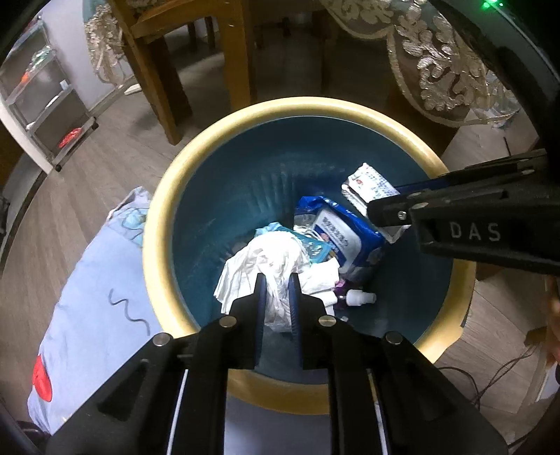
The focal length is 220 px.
Of pixel <287, 257> and pixel <414, 113>, the shallower in depth is pixel <287, 257>.
The camera depth at pixel <394, 127> is 170 mm.
Pixel <298, 389> has a depth from the camera of 96 mm.
The real-world distance between pixel <394, 127> and pixel <293, 255> is approximately 159 mm.
Of the two, pixel <323, 218> and pixel <293, 255>, the farther is pixel <323, 218>.
Relative to the camera, pixel <128, 293> sits at a depth of 142 mm.
